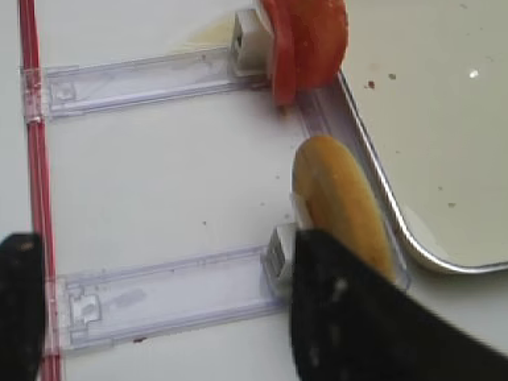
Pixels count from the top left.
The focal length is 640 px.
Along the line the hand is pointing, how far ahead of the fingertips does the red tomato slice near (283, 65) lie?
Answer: 23.8 cm
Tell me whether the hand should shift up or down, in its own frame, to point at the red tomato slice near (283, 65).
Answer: down
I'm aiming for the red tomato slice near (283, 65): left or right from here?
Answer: right
